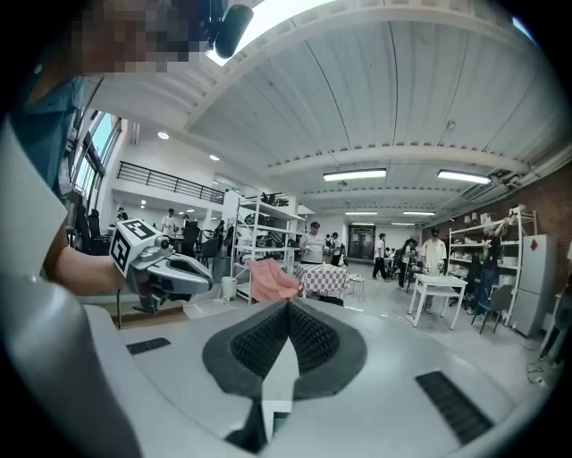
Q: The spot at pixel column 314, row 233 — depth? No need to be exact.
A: 3.44 m
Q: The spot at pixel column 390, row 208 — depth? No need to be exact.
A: 5.72 m
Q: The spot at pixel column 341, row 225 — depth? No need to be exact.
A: 6.64 m
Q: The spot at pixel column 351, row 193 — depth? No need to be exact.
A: 4.67 m
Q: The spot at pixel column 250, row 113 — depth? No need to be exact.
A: 1.84 m
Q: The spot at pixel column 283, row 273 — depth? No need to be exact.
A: 2.77 m
